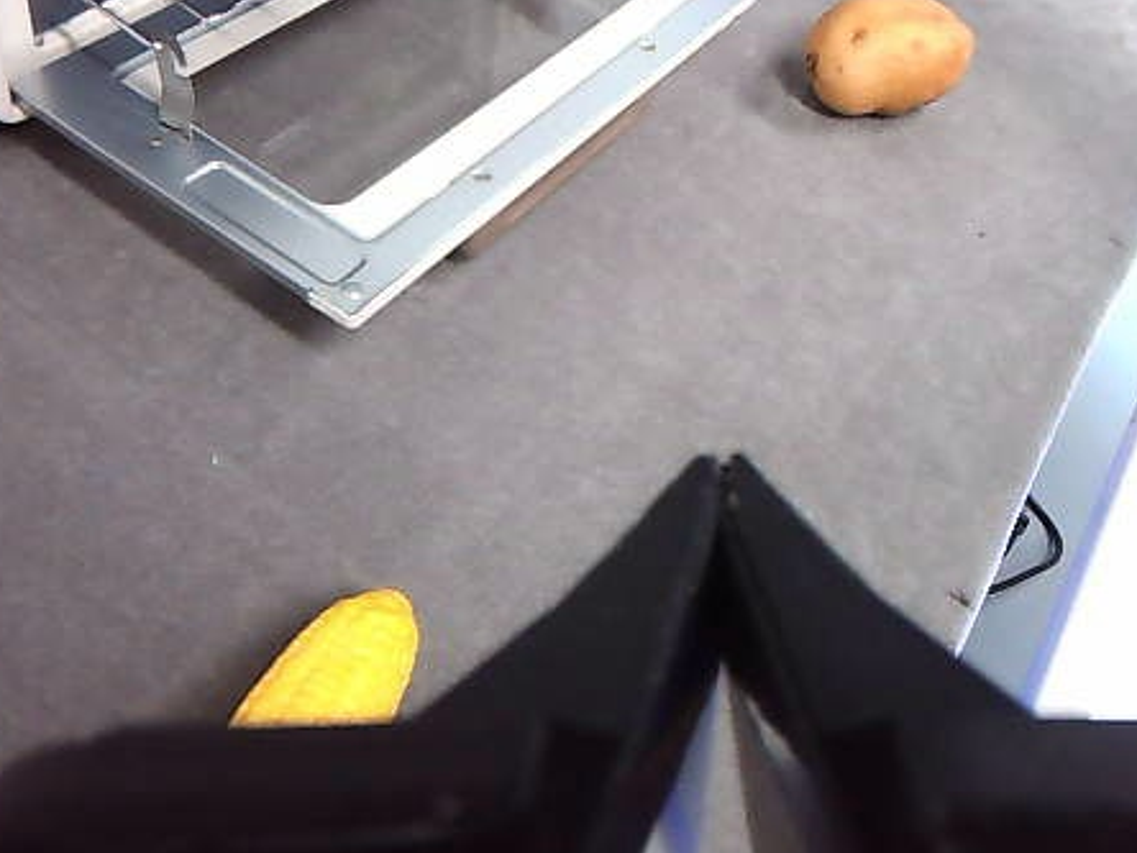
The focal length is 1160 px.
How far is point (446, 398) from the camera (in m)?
0.437
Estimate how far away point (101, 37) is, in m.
0.446
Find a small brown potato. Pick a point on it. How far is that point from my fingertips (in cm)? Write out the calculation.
Where the fingertips would meet: pixel (727, 539), depth ≈ 12.3 cm
Small brown potato: pixel (889, 52), depth ≈ 58.2 cm
Ahead = object depth − fingertip depth = 58.2 − 12.3 = 45.9 cm
Right of the fingertips ≈ 8.5 cm
Down from the fingertips ≈ -13.4 cm
Distance = √(ahead² + right² + down²) = √(45.9² + 8.5² + (-13.4)²) = 48.6 cm
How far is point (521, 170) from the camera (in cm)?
45.8
